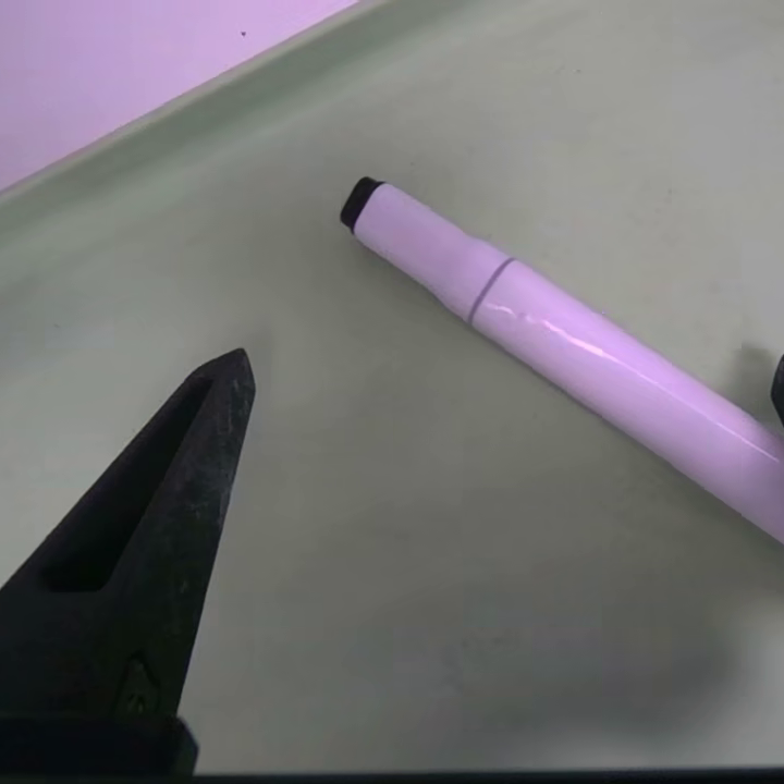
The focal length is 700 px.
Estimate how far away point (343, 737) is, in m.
0.153
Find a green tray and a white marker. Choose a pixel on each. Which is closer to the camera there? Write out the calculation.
Green tray: at (38, 272), depth ≈ 18.0 cm
White marker: at (571, 350), depth ≈ 13.1 cm
Comparison: 13.1 < 18.0
Closer to the camera: white marker
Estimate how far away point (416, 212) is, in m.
0.140
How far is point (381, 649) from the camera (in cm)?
15.2
